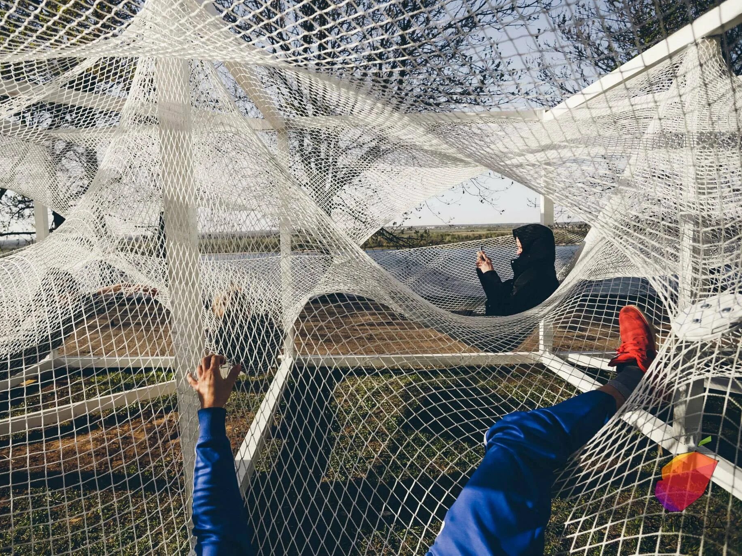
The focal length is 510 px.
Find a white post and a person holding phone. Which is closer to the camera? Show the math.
White post: at (181, 238), depth ≈ 240.8 cm
Person holding phone: at (524, 273), depth ≈ 389.0 cm
Compare the depths: 240.8 < 389.0
Answer: white post
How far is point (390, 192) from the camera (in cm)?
449.2
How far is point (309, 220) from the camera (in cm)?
278.1
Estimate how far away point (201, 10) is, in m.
2.112
